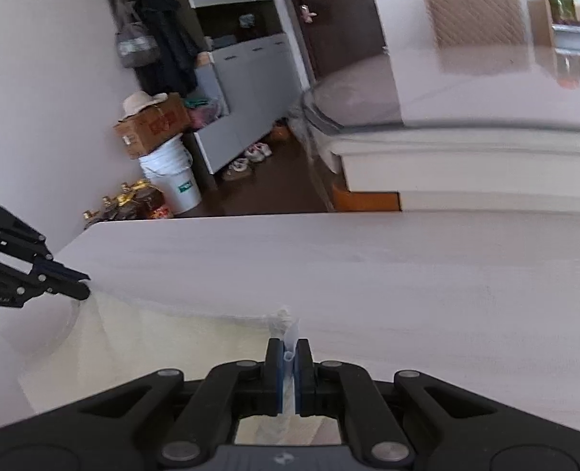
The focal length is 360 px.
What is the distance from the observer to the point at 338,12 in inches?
113.03

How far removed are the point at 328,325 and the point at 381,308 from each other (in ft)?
0.128

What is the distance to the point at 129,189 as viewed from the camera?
1.997 metres

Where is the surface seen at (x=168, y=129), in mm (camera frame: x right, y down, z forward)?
(-741, -666, 2043)

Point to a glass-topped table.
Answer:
(475, 85)

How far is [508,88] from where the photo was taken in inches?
12.68

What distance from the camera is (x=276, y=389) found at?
0.090 meters

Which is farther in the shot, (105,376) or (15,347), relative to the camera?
(15,347)

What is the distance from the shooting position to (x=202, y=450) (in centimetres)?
5.2

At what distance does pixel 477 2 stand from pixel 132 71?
2064 millimetres

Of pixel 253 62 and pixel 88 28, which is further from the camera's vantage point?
pixel 253 62

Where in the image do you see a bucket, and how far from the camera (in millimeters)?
(174,176), 2116 millimeters

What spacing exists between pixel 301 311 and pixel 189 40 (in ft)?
8.098

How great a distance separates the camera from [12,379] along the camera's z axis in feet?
0.887

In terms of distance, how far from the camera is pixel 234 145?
252.4 cm

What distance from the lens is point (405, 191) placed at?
1.054 ft

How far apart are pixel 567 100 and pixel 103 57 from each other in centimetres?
238.1

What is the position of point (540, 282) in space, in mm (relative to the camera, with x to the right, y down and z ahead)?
(180, 30, 208)

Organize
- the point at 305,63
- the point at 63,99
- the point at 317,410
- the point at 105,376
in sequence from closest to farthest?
1. the point at 317,410
2. the point at 105,376
3. the point at 63,99
4. the point at 305,63
